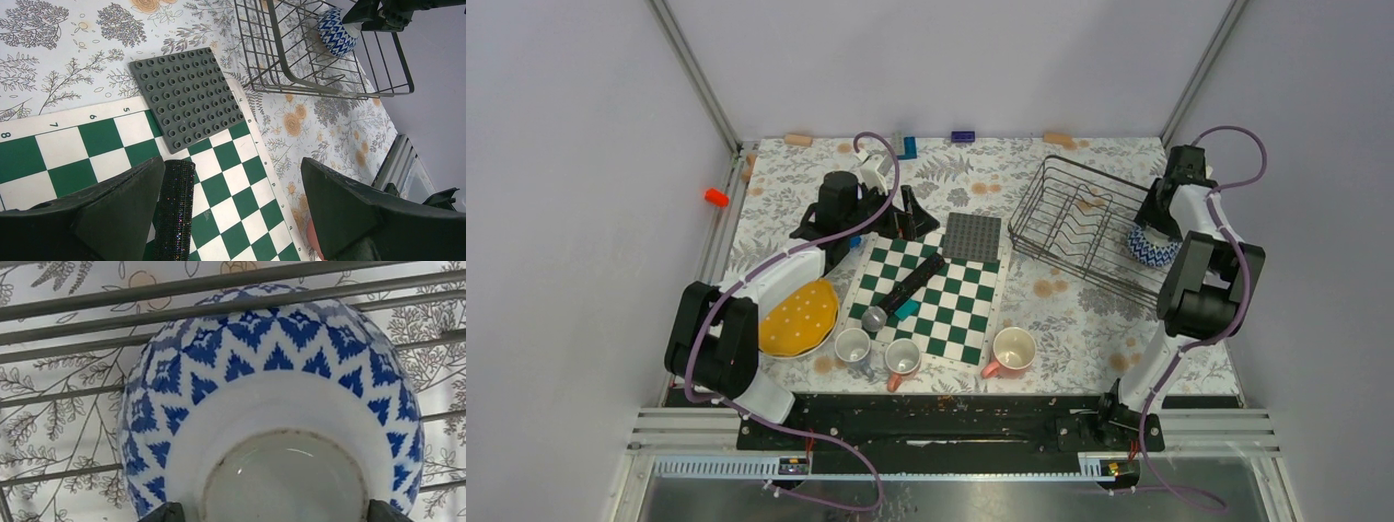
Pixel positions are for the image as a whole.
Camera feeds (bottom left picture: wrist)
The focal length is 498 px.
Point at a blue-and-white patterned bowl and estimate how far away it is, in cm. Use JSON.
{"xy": [279, 364], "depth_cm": 14.2}
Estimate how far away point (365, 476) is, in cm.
14.5
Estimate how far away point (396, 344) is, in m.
0.21
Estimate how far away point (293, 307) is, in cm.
14.6
